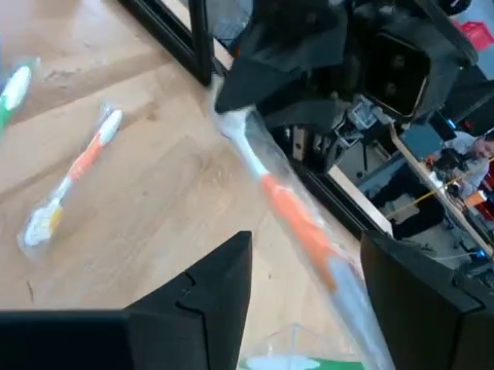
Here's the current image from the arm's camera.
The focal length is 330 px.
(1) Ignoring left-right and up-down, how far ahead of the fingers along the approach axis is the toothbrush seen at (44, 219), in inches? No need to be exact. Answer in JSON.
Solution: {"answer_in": 4}
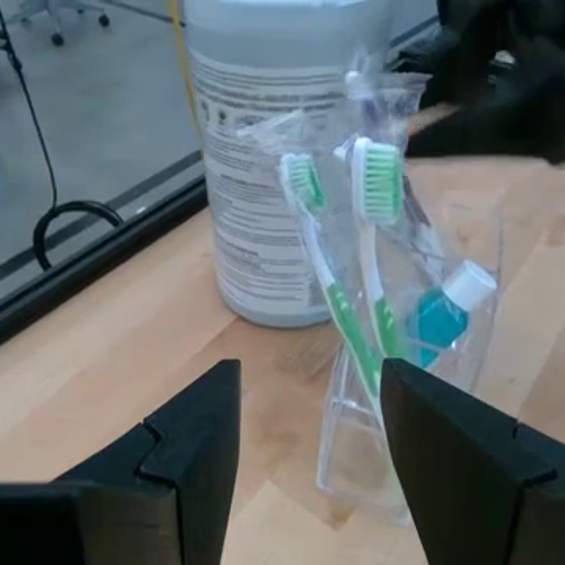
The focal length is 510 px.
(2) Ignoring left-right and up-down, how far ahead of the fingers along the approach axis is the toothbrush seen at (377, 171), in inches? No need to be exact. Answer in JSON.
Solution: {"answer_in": 3}
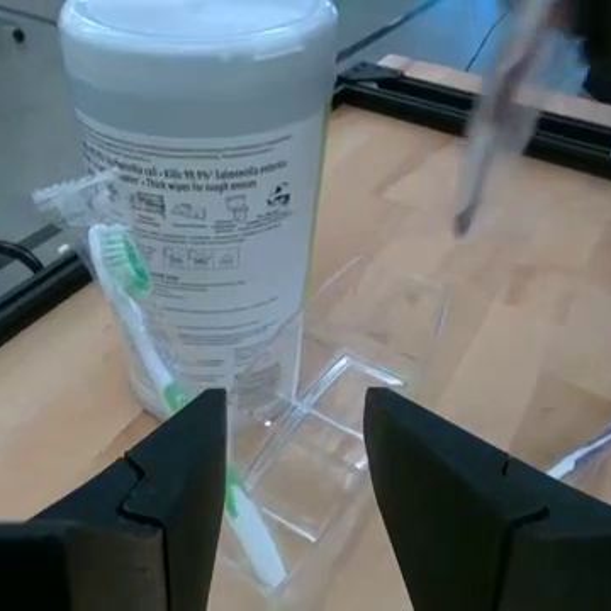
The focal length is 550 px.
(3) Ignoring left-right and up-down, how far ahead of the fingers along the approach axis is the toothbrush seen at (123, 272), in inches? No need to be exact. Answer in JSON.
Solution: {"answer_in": 4}
